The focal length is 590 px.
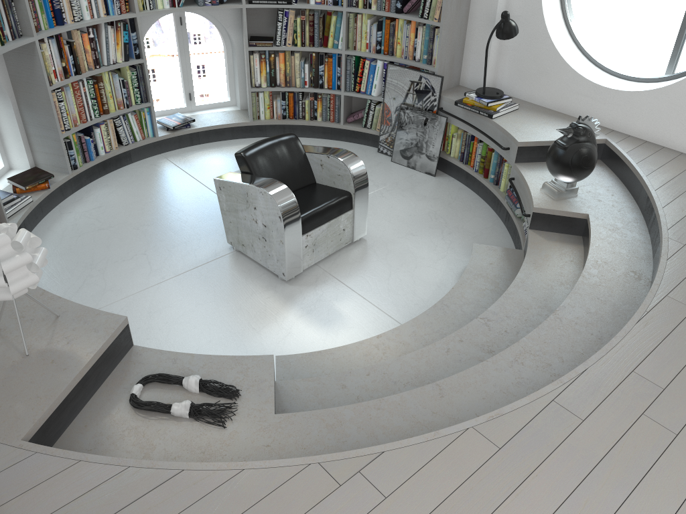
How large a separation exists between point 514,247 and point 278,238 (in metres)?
1.81

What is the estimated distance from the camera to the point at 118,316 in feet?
8.73

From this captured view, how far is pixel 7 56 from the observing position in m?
4.45

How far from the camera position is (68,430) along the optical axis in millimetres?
2350

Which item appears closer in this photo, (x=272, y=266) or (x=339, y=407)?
(x=339, y=407)

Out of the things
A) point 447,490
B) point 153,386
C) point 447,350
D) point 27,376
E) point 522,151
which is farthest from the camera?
point 522,151

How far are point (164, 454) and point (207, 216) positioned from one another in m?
2.68

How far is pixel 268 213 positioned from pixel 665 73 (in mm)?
19721

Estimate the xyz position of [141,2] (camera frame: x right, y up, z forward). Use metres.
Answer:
(-1.69, 1.98, 4.97)

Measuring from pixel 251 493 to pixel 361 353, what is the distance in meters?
1.36

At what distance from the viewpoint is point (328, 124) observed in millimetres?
5928

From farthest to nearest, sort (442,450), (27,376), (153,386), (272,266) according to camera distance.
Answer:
(272,266) → (153,386) → (27,376) → (442,450)

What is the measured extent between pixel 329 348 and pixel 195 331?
0.82 metres

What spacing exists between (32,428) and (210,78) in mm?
31655

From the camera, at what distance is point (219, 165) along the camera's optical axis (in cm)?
547

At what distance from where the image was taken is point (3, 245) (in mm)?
2255

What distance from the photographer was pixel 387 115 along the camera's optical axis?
5.56 metres

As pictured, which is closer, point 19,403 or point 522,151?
point 19,403

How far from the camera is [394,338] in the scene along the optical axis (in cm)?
334

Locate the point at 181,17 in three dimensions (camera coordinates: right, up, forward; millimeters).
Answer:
(-1521, 2090, 5583)

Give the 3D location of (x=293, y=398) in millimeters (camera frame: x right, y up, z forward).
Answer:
(-227, -735, 2738)

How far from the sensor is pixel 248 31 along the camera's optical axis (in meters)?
5.73

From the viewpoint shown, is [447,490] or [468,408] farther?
[468,408]
